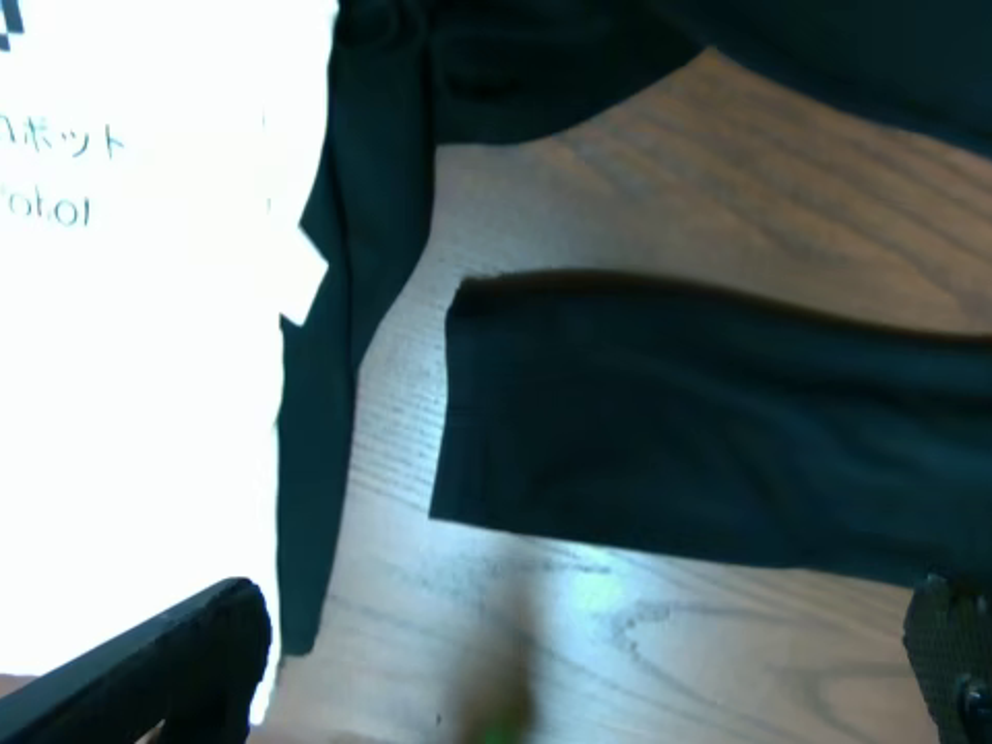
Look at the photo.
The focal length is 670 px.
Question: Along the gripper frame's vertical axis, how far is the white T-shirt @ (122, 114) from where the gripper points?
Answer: Up by 4.9 centimeters.

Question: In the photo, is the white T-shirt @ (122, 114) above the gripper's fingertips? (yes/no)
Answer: Yes.

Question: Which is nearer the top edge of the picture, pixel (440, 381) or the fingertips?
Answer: Pixel (440, 381).

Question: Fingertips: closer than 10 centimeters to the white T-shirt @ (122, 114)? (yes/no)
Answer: No.

